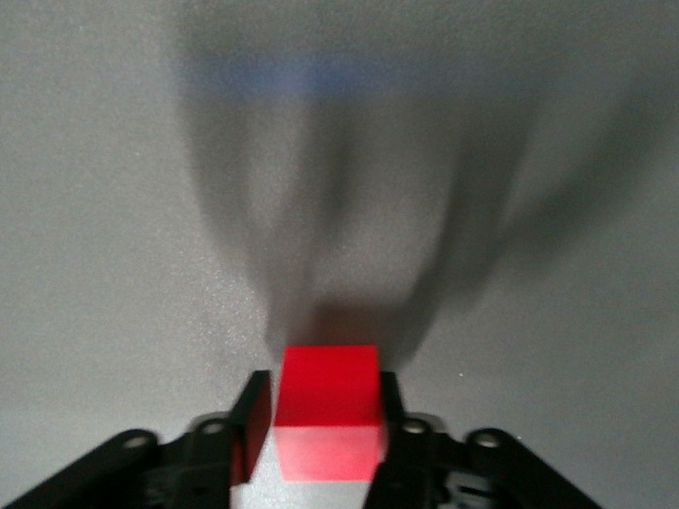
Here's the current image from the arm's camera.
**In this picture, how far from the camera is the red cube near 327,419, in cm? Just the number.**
13.3

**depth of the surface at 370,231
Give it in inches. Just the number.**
5.1

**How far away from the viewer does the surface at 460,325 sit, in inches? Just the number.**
5.9

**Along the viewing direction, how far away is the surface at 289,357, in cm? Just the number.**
15.5

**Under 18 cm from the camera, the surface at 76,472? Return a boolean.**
True

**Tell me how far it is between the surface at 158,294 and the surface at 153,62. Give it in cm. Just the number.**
7.8

